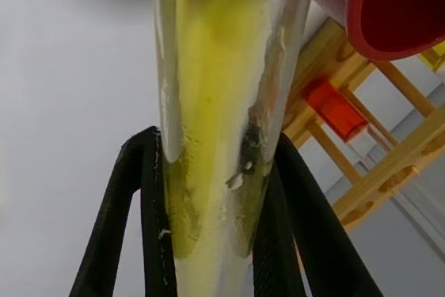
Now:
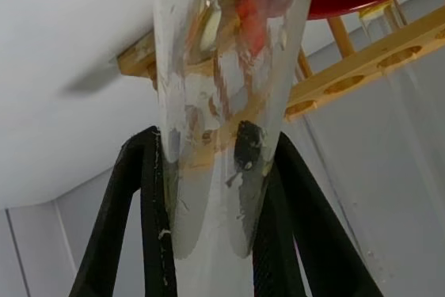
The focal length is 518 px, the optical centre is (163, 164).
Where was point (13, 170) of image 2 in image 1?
out of view
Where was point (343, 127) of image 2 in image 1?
[441, 204]
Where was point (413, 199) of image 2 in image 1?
out of view
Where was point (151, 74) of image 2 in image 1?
hidden
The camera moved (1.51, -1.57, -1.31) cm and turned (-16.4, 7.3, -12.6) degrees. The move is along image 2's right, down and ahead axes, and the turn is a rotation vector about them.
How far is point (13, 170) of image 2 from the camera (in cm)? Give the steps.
Match in image 1: out of view, so can't triangulate
Depth by eye: about 55.8 cm
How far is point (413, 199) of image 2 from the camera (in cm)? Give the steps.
Match in image 1: out of view, so can't triangulate
Depth by eye: about 44.2 cm
